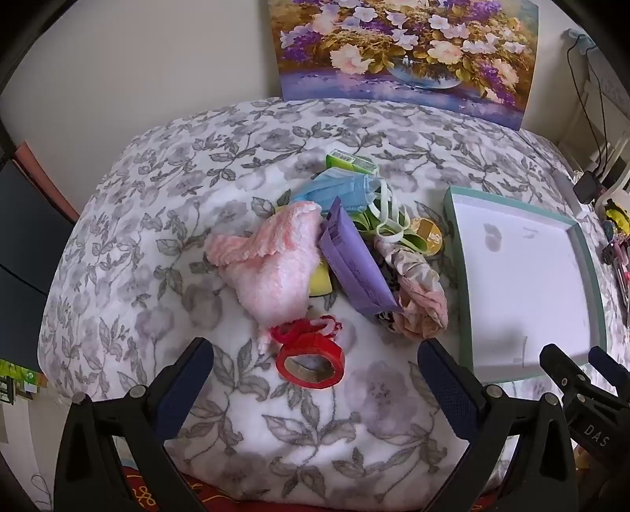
**Question:** Which is the more distant of the floral blanket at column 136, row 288 and the red tape roll at column 309, row 344?
**Answer:** the floral blanket

**Question:** Can you estimate how long the purple packet is? No need to be exact.
**Answer:** 4 inches

**Question:** At what distance from the camera does the pink fluffy cloth at column 270, row 267 appear? No need to be exact.
**Answer:** 8 inches

